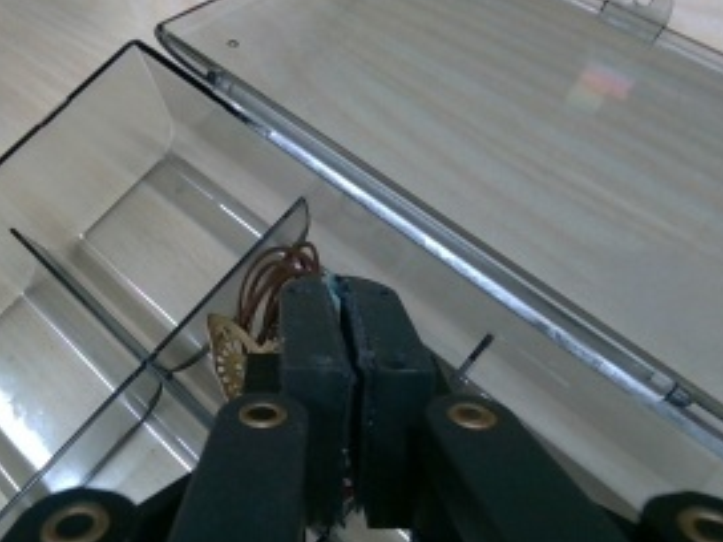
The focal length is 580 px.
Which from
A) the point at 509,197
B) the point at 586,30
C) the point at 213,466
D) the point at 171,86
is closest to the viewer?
the point at 213,466

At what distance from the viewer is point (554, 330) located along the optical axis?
0.119 m

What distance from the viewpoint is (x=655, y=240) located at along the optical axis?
0.175 m

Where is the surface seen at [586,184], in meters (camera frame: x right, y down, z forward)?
(0.066, -0.026, 0.183)

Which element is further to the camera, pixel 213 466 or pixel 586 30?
pixel 586 30

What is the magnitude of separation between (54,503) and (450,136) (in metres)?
0.162

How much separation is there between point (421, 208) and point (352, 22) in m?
0.110

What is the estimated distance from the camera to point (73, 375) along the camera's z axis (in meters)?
0.160

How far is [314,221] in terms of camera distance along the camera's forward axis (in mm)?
175

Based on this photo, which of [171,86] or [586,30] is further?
[586,30]

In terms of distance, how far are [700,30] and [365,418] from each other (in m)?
0.191

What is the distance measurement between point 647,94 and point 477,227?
7.1 cm

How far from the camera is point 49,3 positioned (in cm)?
22.0

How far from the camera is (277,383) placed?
0.265 ft

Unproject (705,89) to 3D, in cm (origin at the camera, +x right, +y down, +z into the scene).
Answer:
(10.5, -5.6, 19.5)

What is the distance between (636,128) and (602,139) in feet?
0.036

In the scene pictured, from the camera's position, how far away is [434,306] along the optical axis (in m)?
0.164

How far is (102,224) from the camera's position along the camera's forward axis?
7.04 inches

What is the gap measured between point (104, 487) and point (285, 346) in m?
0.100

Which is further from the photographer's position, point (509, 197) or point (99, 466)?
point (509, 197)

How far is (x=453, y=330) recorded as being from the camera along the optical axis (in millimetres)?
162

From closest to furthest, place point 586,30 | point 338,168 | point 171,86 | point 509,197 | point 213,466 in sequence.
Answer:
point 213,466 → point 338,168 → point 171,86 → point 509,197 → point 586,30

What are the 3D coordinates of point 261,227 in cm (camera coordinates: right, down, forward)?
(-3.1, -1.4, 17.7)
